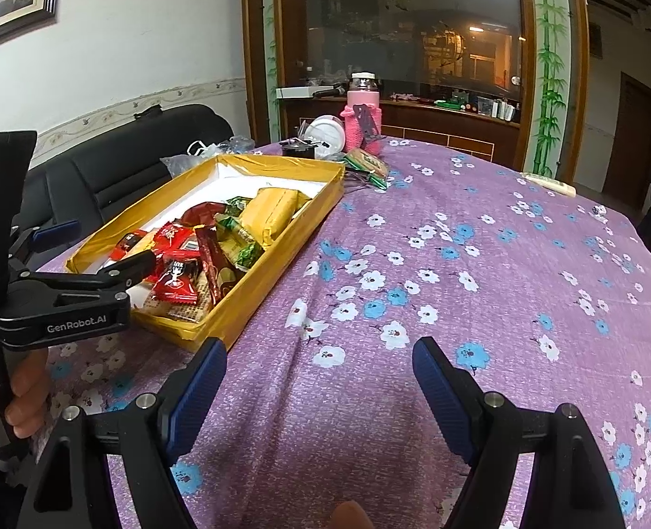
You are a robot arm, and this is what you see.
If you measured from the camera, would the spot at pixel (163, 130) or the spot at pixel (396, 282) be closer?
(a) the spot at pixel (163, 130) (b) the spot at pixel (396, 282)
(b) the spot at pixel (396, 282)
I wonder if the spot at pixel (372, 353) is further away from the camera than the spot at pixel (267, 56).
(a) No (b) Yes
(a) No
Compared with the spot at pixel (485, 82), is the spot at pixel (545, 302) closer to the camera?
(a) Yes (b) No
(a) Yes
